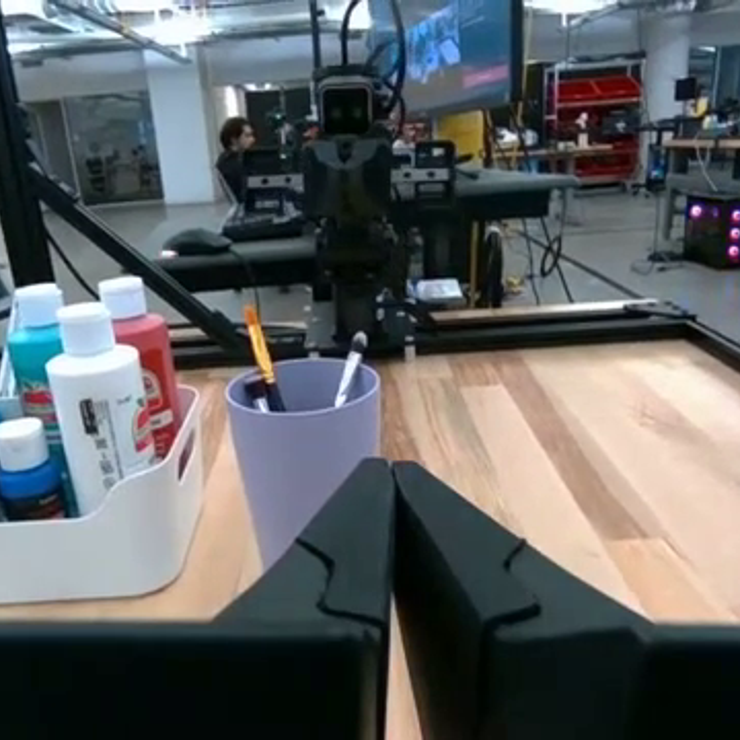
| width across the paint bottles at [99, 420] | 4.7 centimetres. |
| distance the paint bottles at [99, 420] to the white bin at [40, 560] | 9.2 centimetres. |
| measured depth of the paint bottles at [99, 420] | 35.6 centimetres. |
